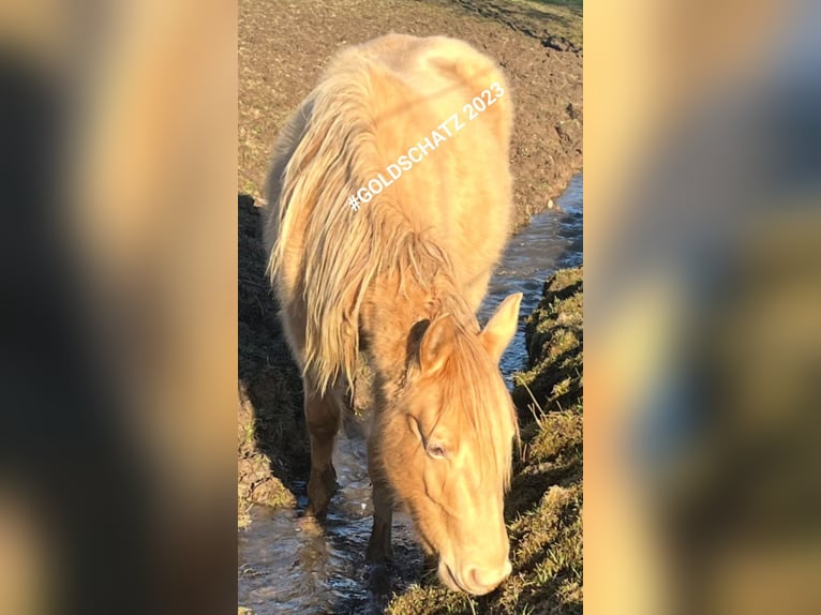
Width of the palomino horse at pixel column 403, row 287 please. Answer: 1.9 feet
